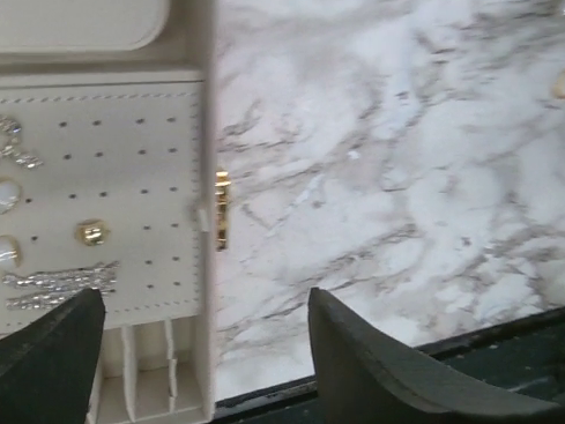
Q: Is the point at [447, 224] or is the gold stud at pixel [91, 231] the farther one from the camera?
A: The point at [447, 224]
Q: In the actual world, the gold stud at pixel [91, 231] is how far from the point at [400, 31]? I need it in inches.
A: 8.4 inches
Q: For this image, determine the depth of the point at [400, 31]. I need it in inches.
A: 12.0 inches
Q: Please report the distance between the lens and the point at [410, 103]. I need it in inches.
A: 12.9 inches
